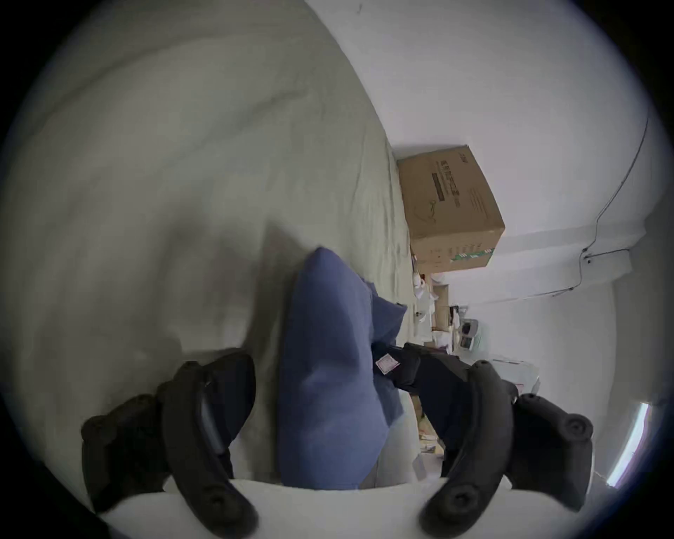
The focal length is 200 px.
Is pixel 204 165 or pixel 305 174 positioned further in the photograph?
pixel 305 174

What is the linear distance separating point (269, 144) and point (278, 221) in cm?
5.8

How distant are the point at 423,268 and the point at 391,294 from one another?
3.066ft

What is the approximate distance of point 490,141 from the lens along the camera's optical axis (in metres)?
0.801

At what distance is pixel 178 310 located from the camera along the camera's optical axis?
61mm

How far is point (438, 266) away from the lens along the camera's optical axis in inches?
45.56

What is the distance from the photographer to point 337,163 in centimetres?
22.1

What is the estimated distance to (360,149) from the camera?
330 millimetres

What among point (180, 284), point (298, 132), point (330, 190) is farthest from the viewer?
point (330, 190)

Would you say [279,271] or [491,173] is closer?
[279,271]

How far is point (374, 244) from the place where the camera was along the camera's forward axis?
0.310 meters

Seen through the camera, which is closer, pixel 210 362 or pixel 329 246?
pixel 210 362

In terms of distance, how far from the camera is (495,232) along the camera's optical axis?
28.88 inches

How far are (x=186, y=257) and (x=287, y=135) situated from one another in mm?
126

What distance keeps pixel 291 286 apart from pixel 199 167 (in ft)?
0.287

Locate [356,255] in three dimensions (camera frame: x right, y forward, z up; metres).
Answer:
(0.022, 0.233, 0.018)

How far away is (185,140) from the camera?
6.3 centimetres

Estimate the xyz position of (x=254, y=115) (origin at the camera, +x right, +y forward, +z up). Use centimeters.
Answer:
(-5.7, 10.3, 10.7)

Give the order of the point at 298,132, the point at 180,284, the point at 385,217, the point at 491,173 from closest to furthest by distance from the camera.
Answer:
the point at 180,284 → the point at 298,132 → the point at 385,217 → the point at 491,173

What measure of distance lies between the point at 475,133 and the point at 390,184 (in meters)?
0.832

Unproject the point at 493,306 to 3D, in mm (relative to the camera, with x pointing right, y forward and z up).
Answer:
(2366, 2411, -556)

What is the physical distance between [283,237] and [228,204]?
44mm

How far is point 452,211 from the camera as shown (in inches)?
33.17
